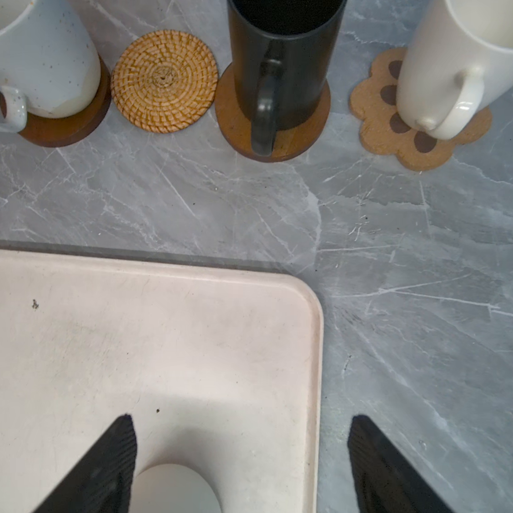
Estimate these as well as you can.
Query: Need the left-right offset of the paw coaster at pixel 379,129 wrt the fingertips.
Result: right 11.9 cm
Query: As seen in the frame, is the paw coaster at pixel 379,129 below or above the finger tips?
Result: above
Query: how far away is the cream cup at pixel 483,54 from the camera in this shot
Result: ~18.5 cm
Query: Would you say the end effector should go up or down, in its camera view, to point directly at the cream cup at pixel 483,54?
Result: up
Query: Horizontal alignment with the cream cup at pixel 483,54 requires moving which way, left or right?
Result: right
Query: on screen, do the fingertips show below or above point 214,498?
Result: above
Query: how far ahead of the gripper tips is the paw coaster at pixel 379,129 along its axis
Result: ~24.2 cm
